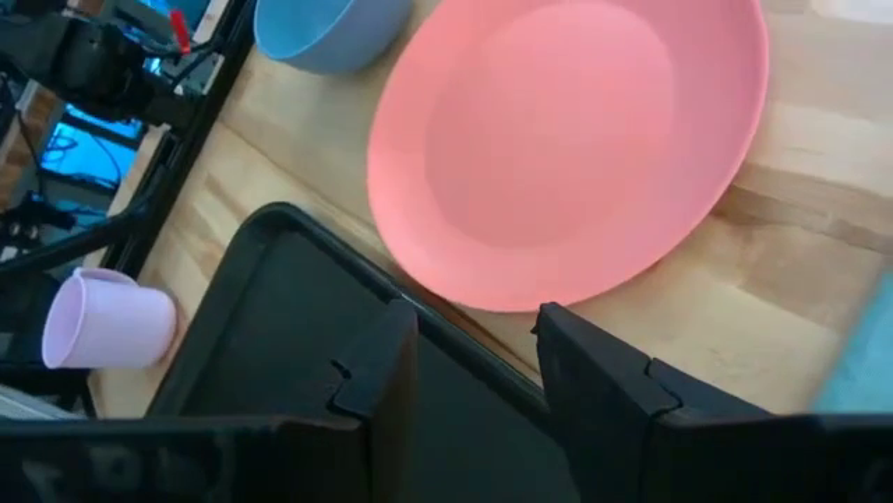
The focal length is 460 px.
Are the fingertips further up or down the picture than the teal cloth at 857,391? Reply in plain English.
In the picture, the fingertips appear further up.
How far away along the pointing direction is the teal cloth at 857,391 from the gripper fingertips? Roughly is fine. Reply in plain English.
2 in ahead.
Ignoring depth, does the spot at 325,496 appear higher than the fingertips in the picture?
No.
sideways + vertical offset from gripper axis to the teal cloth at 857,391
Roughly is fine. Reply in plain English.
Adjust 6 in right and 2 in down.
